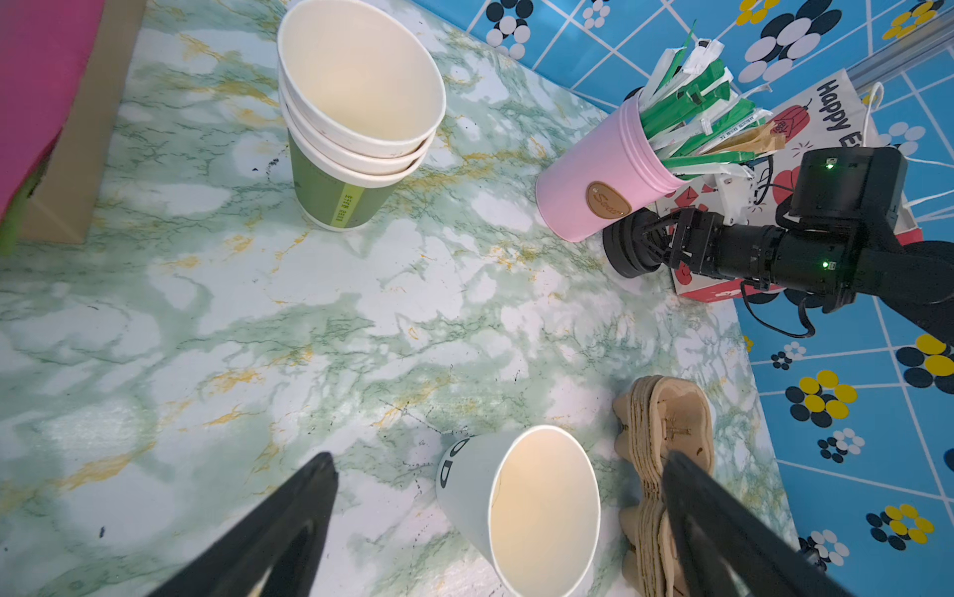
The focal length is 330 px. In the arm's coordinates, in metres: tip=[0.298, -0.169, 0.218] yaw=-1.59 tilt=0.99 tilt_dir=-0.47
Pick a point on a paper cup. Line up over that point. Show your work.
Paper cup: at (518, 492)
Spot straight below the gripper: (343, 443)
Error right in the image: about 0.143 m
Error up in the image: about -0.039 m
Image right, in the arm's axes = (cos(yaw), sin(yaw)) = (cos(-1.59), sin(-1.59)) = (-0.019, -1.000)
Image up, in the arm's axes = (-sin(yaw), cos(yaw)) = (1.000, -0.019)
Move = error right * image right + error up * image up = 0.143 * (-0.019, -1.000) + (-0.039) * (1.000, -0.019) = (-0.042, -0.142) m
New position = tip + move = (0.298, -0.169) + (-0.042, -0.142) = (0.256, -0.311) m
Distance to move = sqrt((-0.042)^2 + (-0.142)^2) = 0.148 m
Lined up before the move (within 0.02 m)? 0.148 >= 0.02, so no
